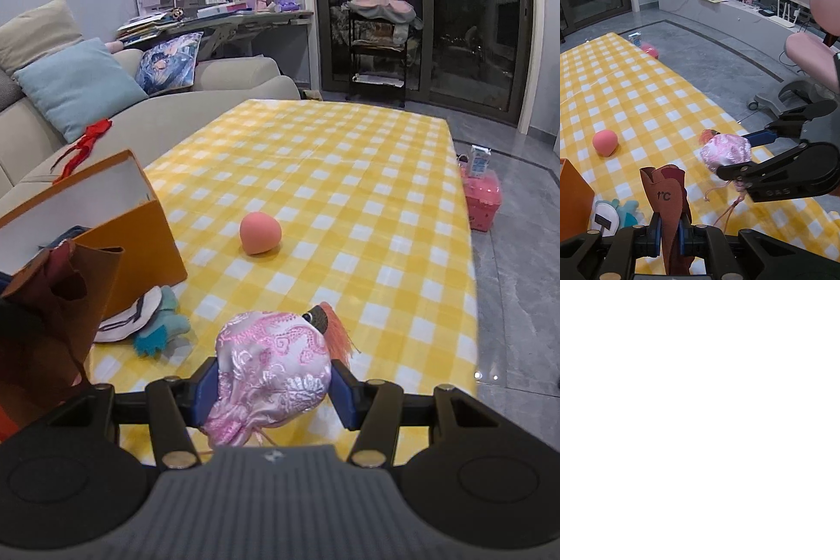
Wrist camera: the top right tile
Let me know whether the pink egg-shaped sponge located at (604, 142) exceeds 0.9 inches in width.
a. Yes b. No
a
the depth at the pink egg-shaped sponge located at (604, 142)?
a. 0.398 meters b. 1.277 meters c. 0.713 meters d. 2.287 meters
a
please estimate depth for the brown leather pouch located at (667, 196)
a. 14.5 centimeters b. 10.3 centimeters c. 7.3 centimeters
a
